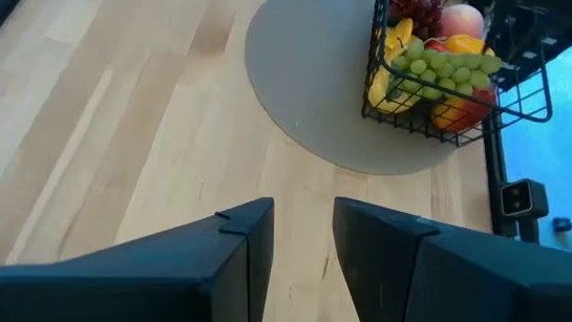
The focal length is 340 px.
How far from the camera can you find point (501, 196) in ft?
1.598

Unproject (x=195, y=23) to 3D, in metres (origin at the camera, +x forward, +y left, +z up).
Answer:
(0.521, 0.141, 0.214)

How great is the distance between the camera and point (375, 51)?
1.726ft

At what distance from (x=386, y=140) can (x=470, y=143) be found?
147mm

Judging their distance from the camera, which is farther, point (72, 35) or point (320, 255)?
point (72, 35)

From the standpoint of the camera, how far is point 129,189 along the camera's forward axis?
1.286ft

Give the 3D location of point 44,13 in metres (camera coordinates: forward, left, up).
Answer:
(0.466, 0.346, 0.212)

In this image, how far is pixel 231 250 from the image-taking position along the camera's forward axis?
5.3cm

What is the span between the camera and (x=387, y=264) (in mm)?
74

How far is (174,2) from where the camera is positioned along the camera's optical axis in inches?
20.80

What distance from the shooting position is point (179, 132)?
1.435ft

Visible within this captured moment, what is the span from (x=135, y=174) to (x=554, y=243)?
1.733m

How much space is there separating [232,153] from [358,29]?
329 millimetres

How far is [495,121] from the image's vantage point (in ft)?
1.825

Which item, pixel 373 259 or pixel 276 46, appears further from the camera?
pixel 276 46

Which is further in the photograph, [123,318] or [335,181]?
[335,181]

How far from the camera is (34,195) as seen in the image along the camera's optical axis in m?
0.365

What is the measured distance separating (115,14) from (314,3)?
32.6 cm

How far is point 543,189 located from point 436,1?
0.310 m

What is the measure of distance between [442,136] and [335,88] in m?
0.179

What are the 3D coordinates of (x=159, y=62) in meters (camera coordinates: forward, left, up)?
(0.476, 0.182, 0.141)

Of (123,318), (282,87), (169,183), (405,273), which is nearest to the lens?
(123,318)

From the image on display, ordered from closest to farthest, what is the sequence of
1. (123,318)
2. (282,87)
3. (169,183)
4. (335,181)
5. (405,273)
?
(123,318) < (405,273) < (169,183) < (335,181) < (282,87)
